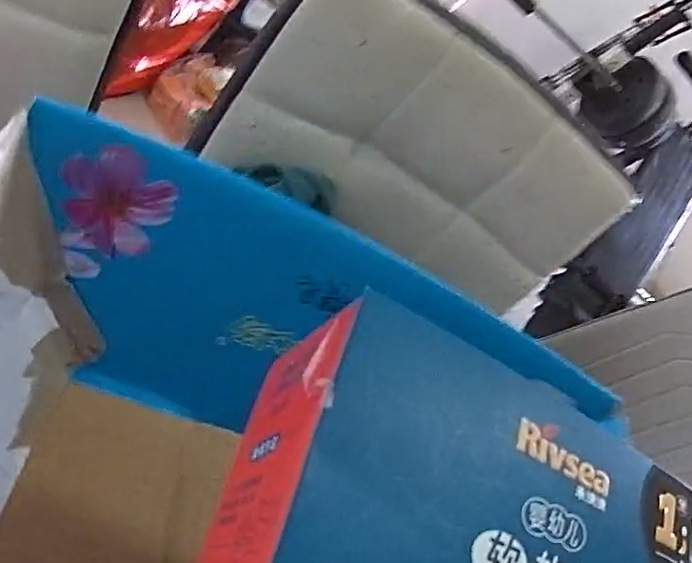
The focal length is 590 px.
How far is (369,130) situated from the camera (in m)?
0.554

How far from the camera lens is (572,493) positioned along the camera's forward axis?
133 millimetres

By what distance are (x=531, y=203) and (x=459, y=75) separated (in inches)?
6.05

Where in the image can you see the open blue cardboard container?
(167, 270)

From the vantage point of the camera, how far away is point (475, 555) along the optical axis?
0.370ft

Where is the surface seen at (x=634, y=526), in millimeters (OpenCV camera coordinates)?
(82, 65, 139)

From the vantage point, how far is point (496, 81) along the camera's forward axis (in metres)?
0.510

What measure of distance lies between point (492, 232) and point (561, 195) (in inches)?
3.29

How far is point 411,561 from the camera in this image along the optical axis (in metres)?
0.105

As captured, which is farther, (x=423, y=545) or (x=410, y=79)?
(x=410, y=79)

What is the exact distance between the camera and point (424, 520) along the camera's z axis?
0.360ft

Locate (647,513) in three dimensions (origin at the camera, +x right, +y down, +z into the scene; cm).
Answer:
(8.9, 6.3, 14.3)

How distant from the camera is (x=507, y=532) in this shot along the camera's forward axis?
0.391 ft

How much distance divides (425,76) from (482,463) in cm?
45.8

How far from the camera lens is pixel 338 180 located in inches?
23.20
